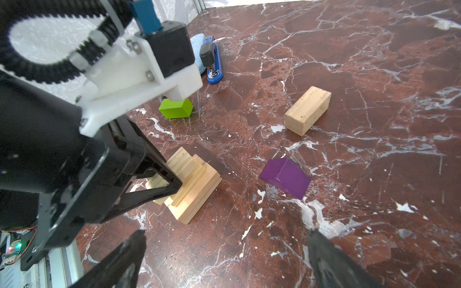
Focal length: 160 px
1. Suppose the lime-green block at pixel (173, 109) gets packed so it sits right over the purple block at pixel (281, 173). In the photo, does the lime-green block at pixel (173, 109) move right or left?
right
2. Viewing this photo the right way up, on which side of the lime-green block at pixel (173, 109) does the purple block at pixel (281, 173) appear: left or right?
right
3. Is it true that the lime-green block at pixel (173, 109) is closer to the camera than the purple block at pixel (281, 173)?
no
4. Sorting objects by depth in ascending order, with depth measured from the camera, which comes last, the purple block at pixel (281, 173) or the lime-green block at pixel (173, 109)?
the lime-green block
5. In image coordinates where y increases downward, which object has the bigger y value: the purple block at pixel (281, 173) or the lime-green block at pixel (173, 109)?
the purple block
